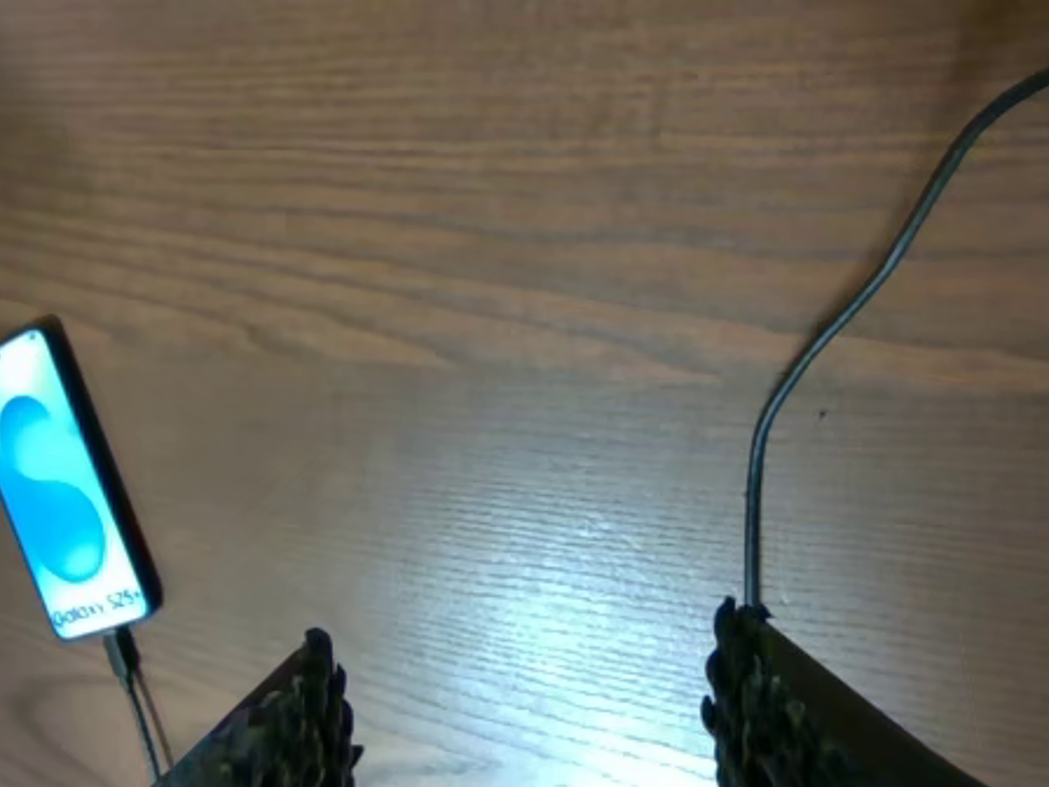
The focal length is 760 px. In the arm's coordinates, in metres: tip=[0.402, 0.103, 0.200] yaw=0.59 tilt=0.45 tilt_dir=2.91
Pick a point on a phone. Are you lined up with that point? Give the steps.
Phone: pixel (29, 406)
Where the gripper would land: (676, 458)
Error right in the picture ≈ -0.321 m
Error up in the picture ≈ 0.009 m
Picture right, in the arm's axes = (cos(yaw), sin(yaw)) = (cos(0.59), sin(0.59)) = (0.831, 0.556)
Picture up, in the arm's axes = (-sin(yaw), cos(yaw)) = (-0.556, 0.831)
Move = error right × picture right + error up × picture up = -0.321 × (0.831, 0.556) + 0.009 × (-0.556, 0.831) = (-0.272, -0.171) m
New position = tip + move = (0.402, 0.103) + (-0.272, -0.171) = (0.130, -0.068) m
Distance to move = √((-0.272)² + (-0.171)²) = 0.321 m
Lined up (within 0.02 m)? 0.321 ≥ 0.02, so no
